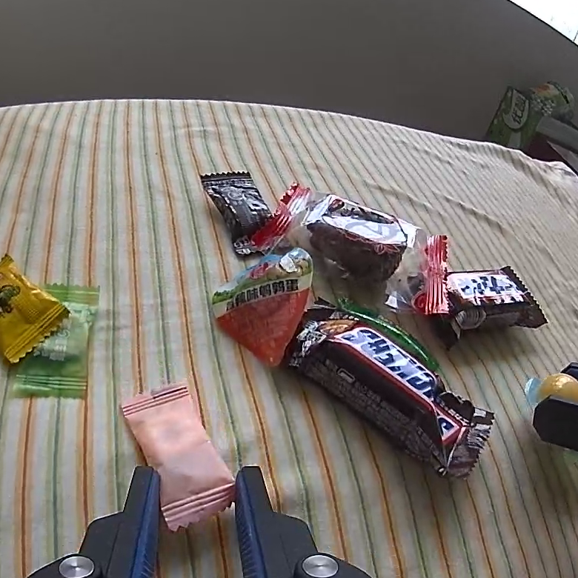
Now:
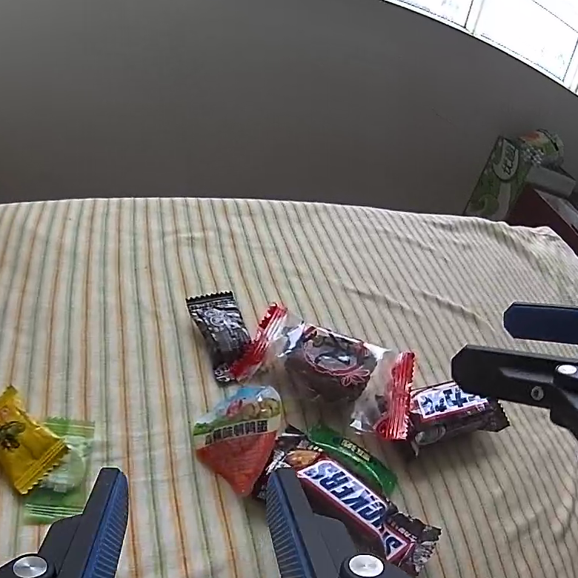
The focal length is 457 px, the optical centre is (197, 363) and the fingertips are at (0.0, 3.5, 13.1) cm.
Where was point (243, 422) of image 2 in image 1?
[269, 282]
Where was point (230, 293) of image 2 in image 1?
[247, 174]
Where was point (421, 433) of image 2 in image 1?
[461, 313]
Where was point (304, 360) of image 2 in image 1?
[333, 228]
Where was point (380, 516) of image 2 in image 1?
[431, 388]
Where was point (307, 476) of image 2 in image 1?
[346, 340]
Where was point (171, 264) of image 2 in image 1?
[183, 152]
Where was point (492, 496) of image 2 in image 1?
[536, 393]
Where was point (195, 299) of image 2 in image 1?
[210, 176]
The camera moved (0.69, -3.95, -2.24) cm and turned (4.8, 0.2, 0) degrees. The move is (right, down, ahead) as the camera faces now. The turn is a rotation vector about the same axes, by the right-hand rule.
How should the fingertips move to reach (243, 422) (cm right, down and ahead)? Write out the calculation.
In image 1: (269, 282)
Lens distortion: small
Without the rotation = (269, 282) rotated by (-4.8, -0.2, 0) degrees = (267, 321)
Shift in y = 321 − 422 = -101 px
Pixels from centre = 321 − 363 = -42 px
Depth = (focal length × move down − pixels from centre × move ahead) / shift = (457 × (-3.95) − (-42) × (-2.24)) / (-101) = (-1805.15 − 94.08) / (-101) = -1899.23 / (-101) = 18.8 cm
Right of the camera = (x − centre x) × depth / focal length = (243 − 197) × 18.8 / 457 = 1.9 cm
Down from the camera = (y − centre y) × depth / focal length = (422 − 363) × 18.8 / 457 = 2.4 cm
Offset = (right, down, depth) − fingertips = (1.9, 2.4, 18.8) − (0.0, 3.5, 13.1) = (1.9, -1.1, 5.7) cm
Would the fingertips close on that exact spot? no
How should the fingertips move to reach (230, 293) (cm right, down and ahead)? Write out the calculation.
In image 1: (247, 174)
Lens distortion: too large to triangulate
Estimated depth ≈ 24.8 cm
Right of the camera = (x − centre x) × depth / focal length = (230 − 197) × 24.8 / 457 = 1.8 cm
Down from the camera = (y − centre y) × depth / focal length = (293 − 363) × 24.8 / 457 = -3.8 cm
Offset = (right, down, depth) − fingertips = (1.8, -3.8, 24.8) − (0.0, 3.5, 13.1) = (1.8, -7.3, 11.7) cm
Would the fingertips close on that exact spot? no
